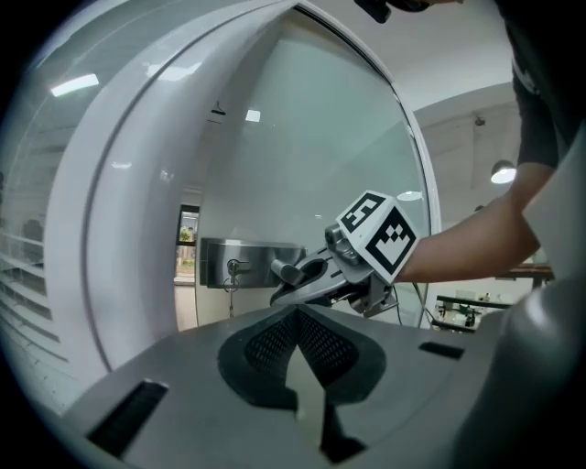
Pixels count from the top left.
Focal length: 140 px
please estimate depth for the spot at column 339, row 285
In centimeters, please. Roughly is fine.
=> ~13 cm
